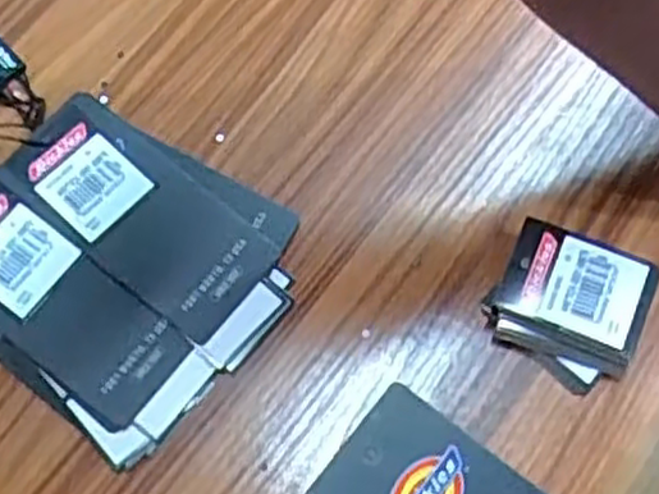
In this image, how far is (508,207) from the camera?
373mm

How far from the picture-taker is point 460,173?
0.380 meters

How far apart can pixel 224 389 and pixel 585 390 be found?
136 mm

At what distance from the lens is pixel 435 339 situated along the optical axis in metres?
0.360

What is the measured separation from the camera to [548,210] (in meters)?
0.373

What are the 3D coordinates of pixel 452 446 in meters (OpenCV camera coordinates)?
(0.040, 0.064, 0.299)

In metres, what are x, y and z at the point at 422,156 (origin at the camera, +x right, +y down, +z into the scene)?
(0.039, -0.037, 0.383)

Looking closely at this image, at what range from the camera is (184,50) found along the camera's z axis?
404 mm

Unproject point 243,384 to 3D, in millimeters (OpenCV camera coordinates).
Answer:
(-33, 52, 353)

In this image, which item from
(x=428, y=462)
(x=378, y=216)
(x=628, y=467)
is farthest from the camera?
(x=378, y=216)

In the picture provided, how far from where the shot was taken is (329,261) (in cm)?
36.8

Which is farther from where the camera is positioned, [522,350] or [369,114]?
[369,114]

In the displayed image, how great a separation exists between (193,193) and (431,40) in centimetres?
12.4

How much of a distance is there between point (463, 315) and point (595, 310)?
51 mm

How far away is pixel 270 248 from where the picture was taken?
36.5 cm

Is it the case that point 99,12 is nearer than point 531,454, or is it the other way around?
point 531,454

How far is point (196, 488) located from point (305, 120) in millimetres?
154

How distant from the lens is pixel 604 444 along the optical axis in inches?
13.55

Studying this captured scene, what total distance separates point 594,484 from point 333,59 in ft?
0.661

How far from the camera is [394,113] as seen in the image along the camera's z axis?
0.391 metres

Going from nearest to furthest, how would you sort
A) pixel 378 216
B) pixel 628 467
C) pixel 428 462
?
pixel 428 462 → pixel 628 467 → pixel 378 216

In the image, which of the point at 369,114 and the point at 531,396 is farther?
the point at 369,114

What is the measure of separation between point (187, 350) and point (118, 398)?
0.031m
